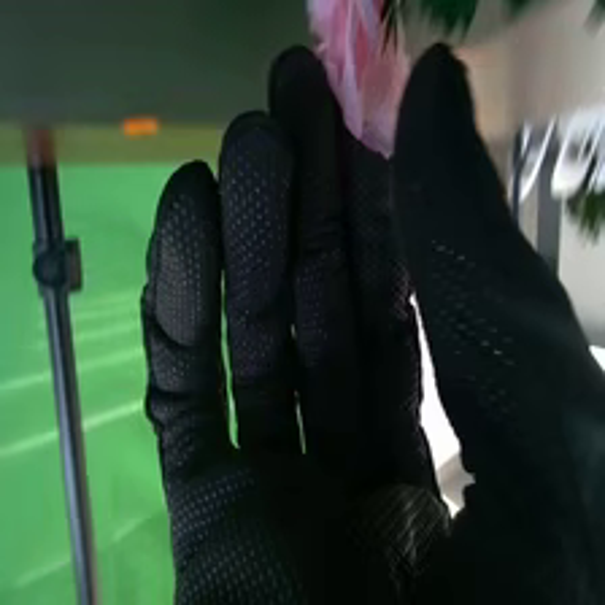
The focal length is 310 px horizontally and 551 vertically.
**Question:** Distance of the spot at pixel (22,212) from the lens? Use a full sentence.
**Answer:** Looking through the camera, the spot at pixel (22,212) is about 37.9 inches away.

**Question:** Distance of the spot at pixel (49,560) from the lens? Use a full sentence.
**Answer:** Looking through the camera, the spot at pixel (49,560) is about 41.5 inches away.

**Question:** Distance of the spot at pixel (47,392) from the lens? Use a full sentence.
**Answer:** Looking through the camera, the spot at pixel (47,392) is about 40.5 inches away.

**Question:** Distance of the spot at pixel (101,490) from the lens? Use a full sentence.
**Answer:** Looking through the camera, the spot at pixel (101,490) is about 43.9 inches away.

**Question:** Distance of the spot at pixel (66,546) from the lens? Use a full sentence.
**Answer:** Looking through the camera, the spot at pixel (66,546) is about 42.6 inches away.

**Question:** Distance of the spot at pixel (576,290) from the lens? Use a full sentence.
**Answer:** Looking through the camera, the spot at pixel (576,290) is about 123.8 inches away.

